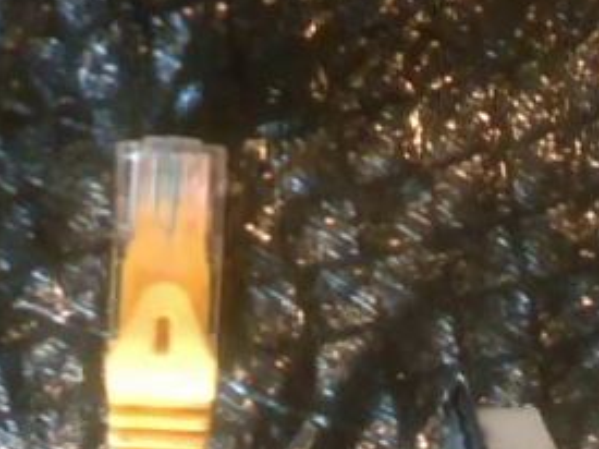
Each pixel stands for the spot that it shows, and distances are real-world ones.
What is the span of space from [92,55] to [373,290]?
0.139ft

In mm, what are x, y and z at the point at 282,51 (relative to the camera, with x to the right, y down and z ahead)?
(-2, -18, 139)

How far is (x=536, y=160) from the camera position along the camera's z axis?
14.9 centimetres

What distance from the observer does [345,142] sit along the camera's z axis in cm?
14.5

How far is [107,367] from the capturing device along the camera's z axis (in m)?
0.138

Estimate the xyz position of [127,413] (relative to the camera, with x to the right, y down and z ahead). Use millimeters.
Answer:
(-18, 20, 141)

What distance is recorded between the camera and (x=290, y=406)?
0.158 metres

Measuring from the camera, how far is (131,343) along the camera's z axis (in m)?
0.137

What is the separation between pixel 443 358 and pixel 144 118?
4.6 centimetres

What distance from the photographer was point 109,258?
0.485 feet

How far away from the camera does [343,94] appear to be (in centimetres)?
14.2

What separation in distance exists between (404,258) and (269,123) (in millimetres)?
23

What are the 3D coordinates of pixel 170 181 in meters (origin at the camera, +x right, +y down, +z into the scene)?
(-0.013, -0.004, 0.139)

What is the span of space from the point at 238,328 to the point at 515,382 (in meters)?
0.034

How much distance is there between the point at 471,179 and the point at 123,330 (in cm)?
4.2

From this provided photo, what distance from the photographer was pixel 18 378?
0.500 ft

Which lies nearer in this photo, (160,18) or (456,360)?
(160,18)

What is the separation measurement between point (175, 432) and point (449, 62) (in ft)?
0.161

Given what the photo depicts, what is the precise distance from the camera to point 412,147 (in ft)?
0.479
